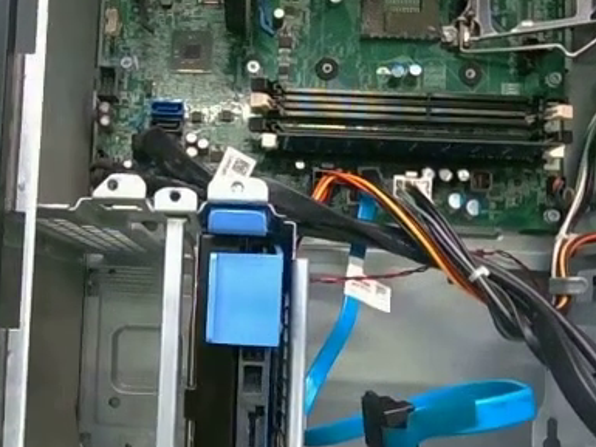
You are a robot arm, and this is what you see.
**Question:** Depth reading at the grey metal drive cage at [119, 365]? Answer in metres.
**Answer:** 0.315

**Question:** Camera distance of the disk at [243, 302]? Answer in metres.
**Answer:** 0.173

**Question:** Depth check: which is nearer the camera, the spot at [367, 314] or the spot at [595, 331]?
**Answer:** spot at [595, 331]

